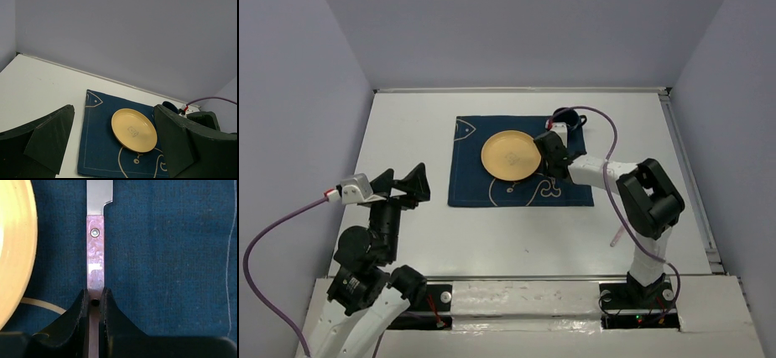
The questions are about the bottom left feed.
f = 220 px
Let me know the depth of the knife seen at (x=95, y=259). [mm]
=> 150 mm.
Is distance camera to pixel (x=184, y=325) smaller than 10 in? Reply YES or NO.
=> YES.
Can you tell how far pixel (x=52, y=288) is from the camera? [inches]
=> 6.5 in.
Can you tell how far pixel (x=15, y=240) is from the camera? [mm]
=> 150 mm.
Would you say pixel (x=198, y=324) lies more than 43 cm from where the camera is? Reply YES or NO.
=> NO.
